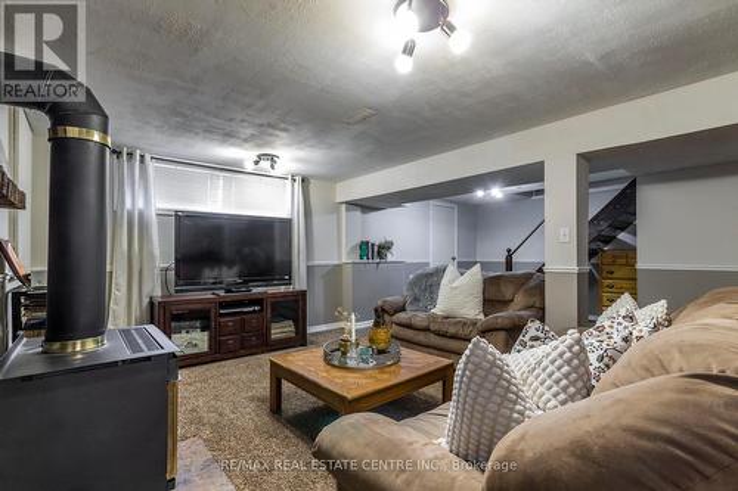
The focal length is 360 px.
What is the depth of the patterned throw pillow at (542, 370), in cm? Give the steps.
Edges: (510, 370), (584, 343)
Real size ≈ 21.5 cm
Size in the image = √((584 - 510)² + (370 - 343)²) = 79 px
Distance from the camera = focal length × real size / size in the image = 360 × 21.5 / 79 = 98.0 cm
